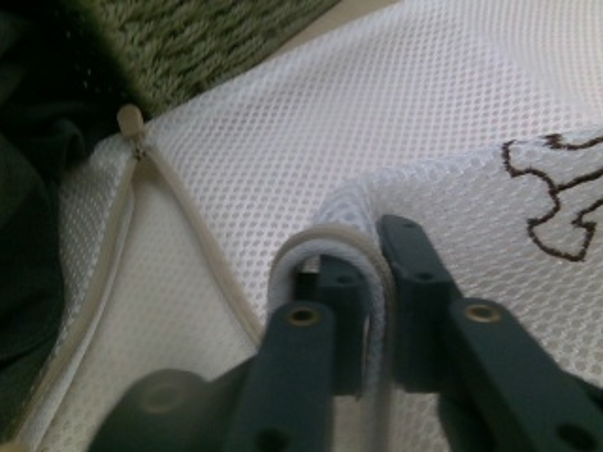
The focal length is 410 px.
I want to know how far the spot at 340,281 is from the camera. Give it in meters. 0.080 m
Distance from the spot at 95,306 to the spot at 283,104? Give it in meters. 0.126 m
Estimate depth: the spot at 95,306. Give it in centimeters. 17.2 cm
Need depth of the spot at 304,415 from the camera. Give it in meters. 0.051 m
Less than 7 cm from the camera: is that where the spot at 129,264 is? nope
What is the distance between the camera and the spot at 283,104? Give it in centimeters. 21.0 cm
